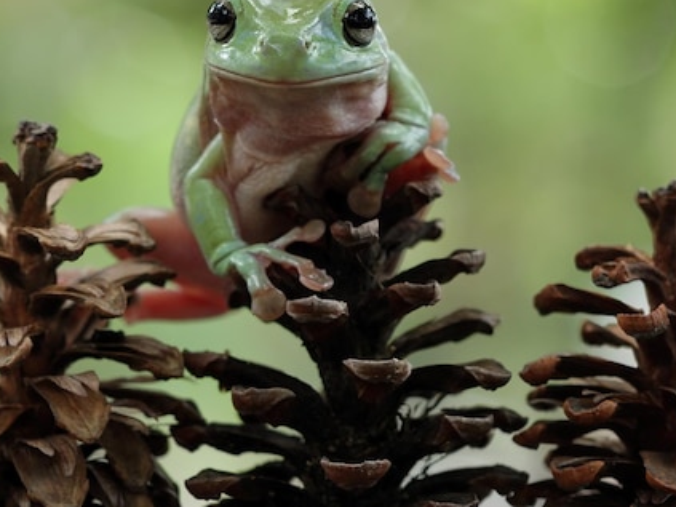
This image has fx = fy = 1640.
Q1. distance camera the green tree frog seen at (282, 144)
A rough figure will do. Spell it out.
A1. twenty-two centimetres

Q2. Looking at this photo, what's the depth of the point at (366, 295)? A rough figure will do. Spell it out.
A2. twenty-one centimetres

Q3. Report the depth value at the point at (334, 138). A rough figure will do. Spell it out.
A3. twenty-two centimetres

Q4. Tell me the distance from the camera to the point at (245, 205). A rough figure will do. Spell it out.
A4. twenty-three centimetres

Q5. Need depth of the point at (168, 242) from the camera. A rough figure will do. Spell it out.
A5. twenty-five centimetres

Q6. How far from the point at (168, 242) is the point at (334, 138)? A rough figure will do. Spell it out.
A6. four centimetres

